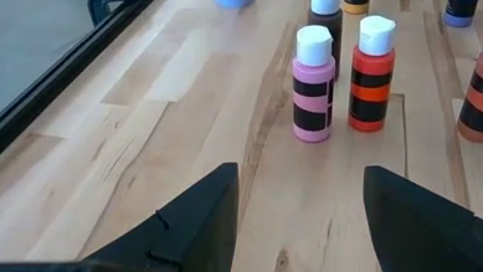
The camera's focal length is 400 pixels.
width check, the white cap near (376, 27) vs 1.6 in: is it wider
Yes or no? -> No.
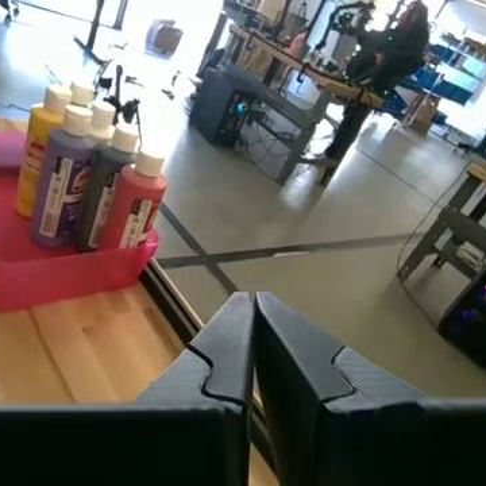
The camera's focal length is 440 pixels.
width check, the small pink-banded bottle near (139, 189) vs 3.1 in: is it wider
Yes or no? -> No.
